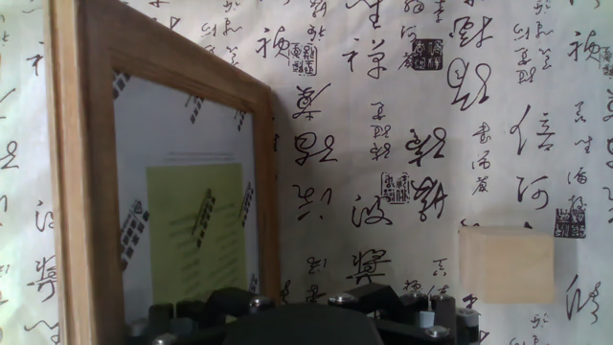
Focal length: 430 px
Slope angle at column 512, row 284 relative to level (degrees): 1°
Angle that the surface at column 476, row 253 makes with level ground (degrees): 89°
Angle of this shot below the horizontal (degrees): 90°
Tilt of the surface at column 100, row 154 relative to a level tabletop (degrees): 60°
